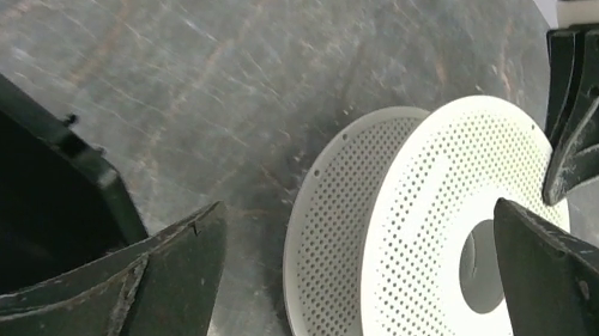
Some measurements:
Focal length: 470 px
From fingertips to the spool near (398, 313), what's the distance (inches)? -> 3.7
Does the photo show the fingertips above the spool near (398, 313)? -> yes
